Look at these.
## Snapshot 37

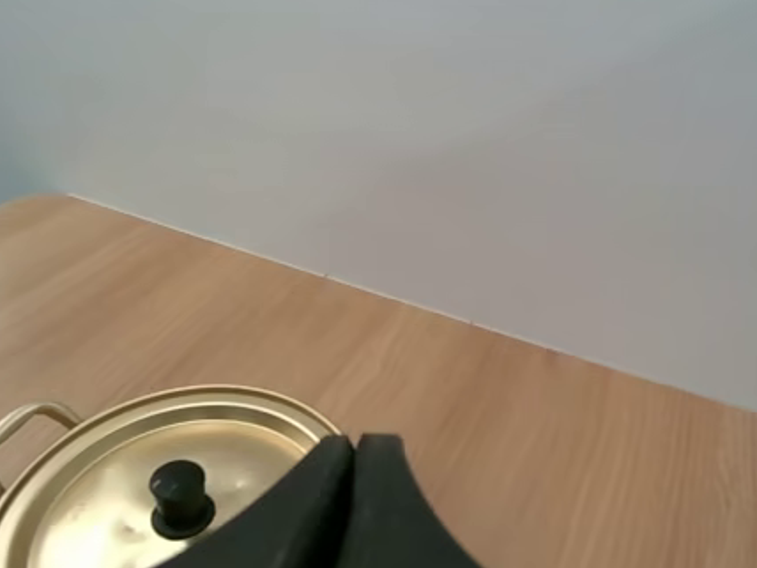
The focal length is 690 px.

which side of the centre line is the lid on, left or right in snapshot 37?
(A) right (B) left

(B)

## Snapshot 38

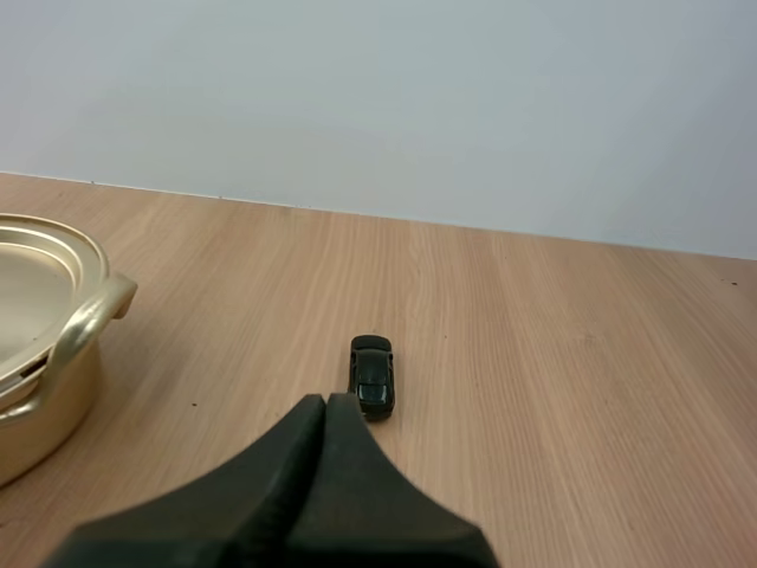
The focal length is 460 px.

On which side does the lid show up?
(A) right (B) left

(B)

